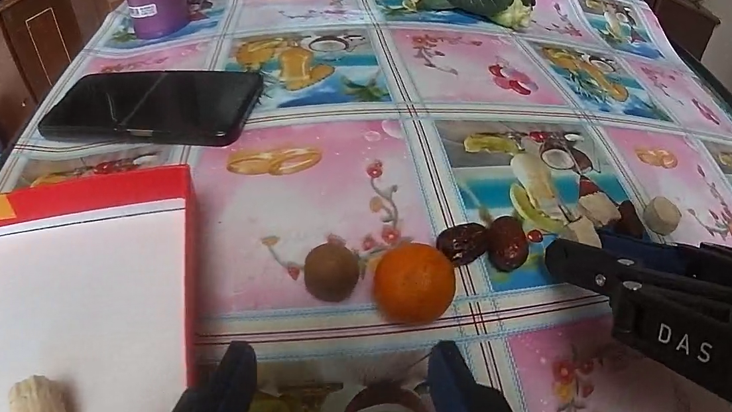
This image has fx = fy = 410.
If sunlight bounced off a mirror at the orange seen at [414, 283] and landed on the black phone, which way in the frame would the reflected light travel, right or left?
[A] right [B] left
[B]

Counting sideways only, which of the black phone or the orange seen at [414, 283] sits farther from the left side of the frame?
[A] the orange [B] the black phone
[A]

Would a depth camera at this viewpoint give the black phone a lesser depth reading than the orange seen at [414, 283]?
[A] yes [B] no
[B]

Suppose one were moved onto the camera's line of sight to the other, both keeping their distances. Which of the brown round fruit seen at [330, 271] or the black phone would do the blocking?
[A] the black phone [B] the brown round fruit
[B]

